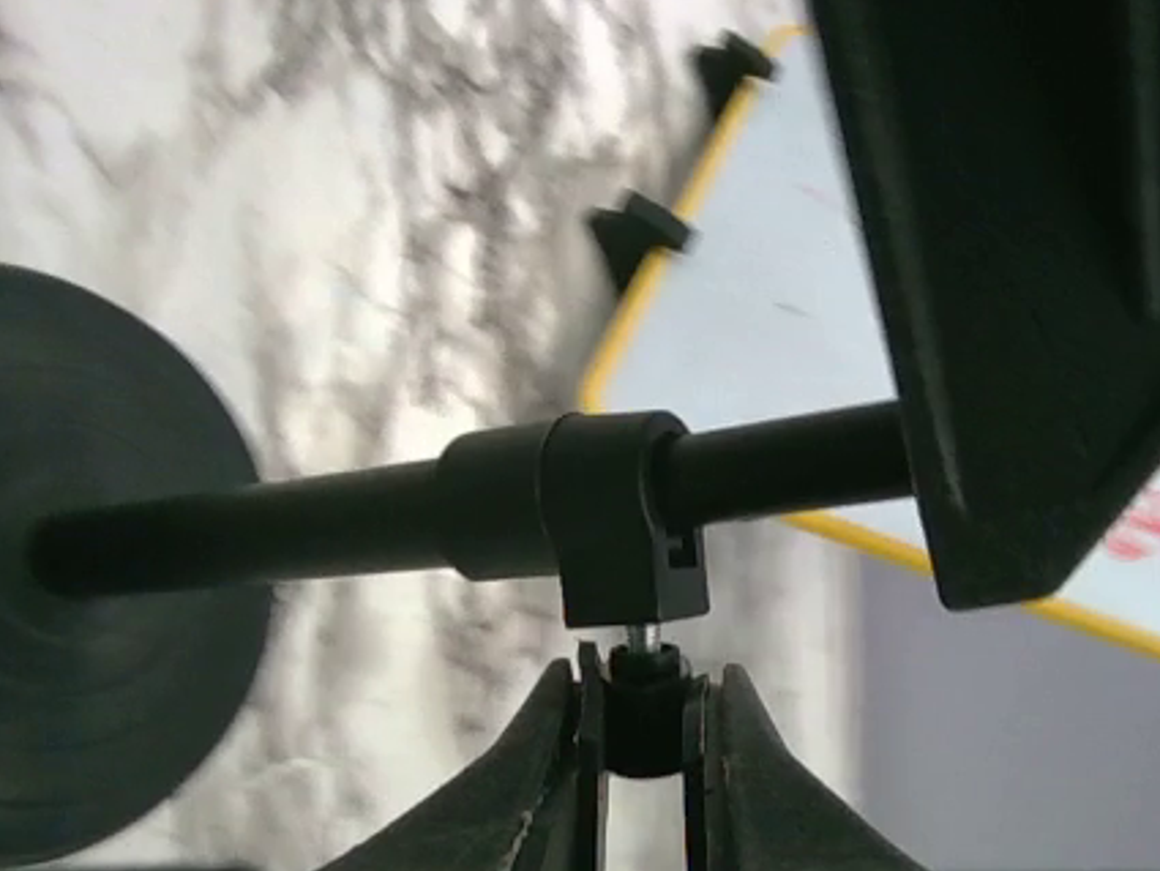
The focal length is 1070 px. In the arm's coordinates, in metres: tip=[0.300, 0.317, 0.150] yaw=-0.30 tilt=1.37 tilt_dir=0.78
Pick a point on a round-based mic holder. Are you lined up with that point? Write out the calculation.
Round-based mic holder: at (12, 722)
Spot straight below the gripper: (79, 706)
Offset right in the picture ≈ -0.012 m
Offset up in the picture ≈ -0.004 m
Picture right, in the arm's axes = (cos(yaw), sin(yaw)) = (cos(-0.30), sin(-0.30)) = (0.955, -0.296)
Picture up, in the arm's axes = (-sin(yaw), cos(yaw)) = (0.296, 0.955)
Move = offset right * picture right + offset up * picture up = -0.012 * (0.955, -0.296) + (-0.004) * (0.296, 0.955) = (-0.013, 0.000) m
New position = tip + move = (0.300, 0.317) + (-0.013, 0.000) = (0.287, 0.317) m
Length of the move = sqrt((-0.013)^2 + 0.000^2) = 0.013 m
Lined up (within 0.02 m)? 0.013 < 0.02, so yes
